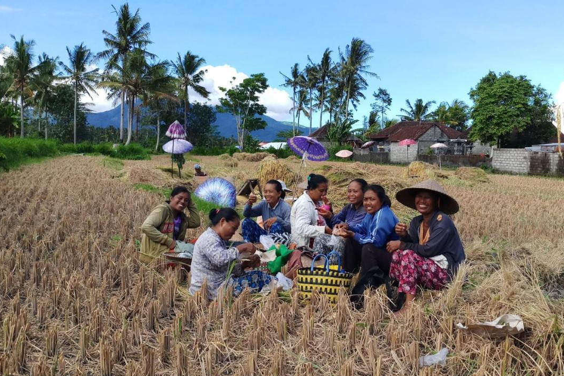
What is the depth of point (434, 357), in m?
2.592
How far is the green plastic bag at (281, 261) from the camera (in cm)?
421.1
